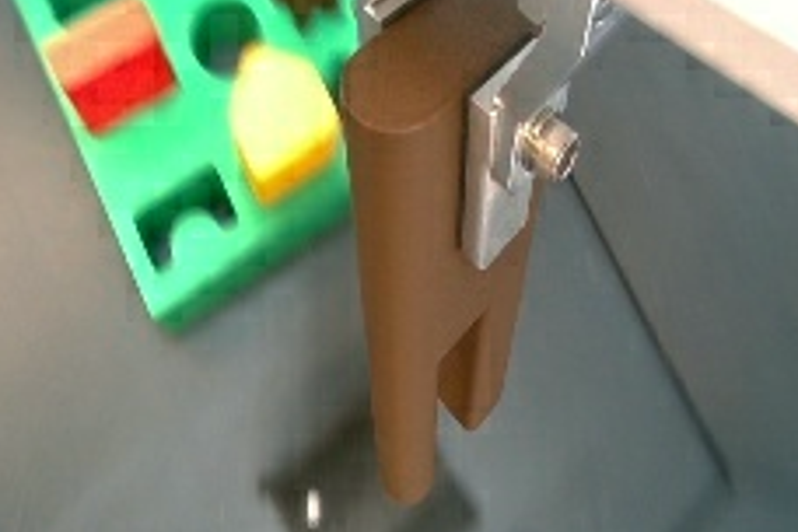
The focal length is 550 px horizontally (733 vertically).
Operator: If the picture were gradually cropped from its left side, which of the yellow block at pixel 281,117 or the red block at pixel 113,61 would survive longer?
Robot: The yellow block.
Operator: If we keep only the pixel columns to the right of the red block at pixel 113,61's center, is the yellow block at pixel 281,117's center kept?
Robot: Yes.
